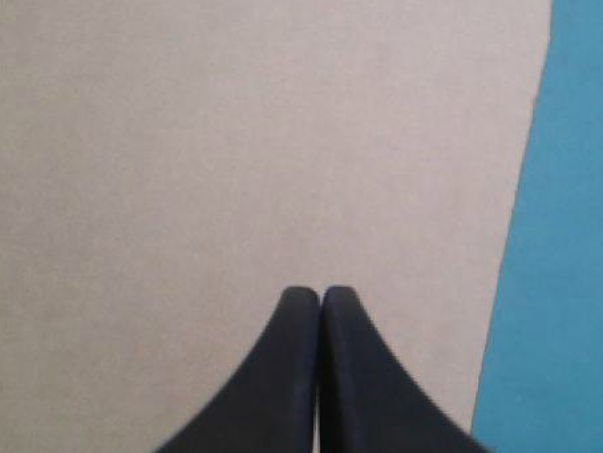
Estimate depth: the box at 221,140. 32.9 cm.
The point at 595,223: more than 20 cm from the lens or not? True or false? True.
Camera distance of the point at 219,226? 32.6 cm.
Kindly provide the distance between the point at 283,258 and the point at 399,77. 11.3 cm.
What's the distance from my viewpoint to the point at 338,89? 33.7 cm.
